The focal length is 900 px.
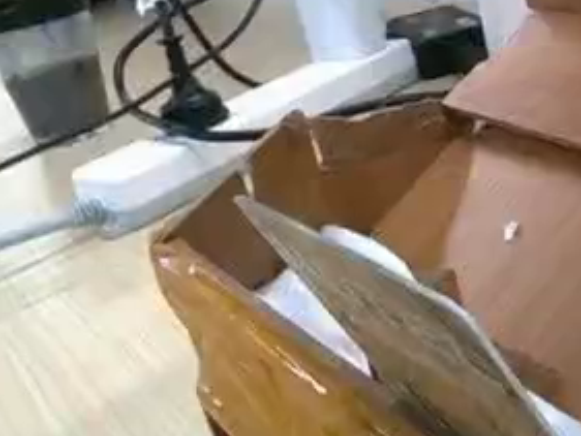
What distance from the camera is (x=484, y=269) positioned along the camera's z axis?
0.761 feet

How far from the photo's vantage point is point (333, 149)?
0.262 m

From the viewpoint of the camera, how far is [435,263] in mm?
245

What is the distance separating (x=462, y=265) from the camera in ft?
0.783

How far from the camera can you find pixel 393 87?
1.823 ft

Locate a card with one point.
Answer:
(439, 344)
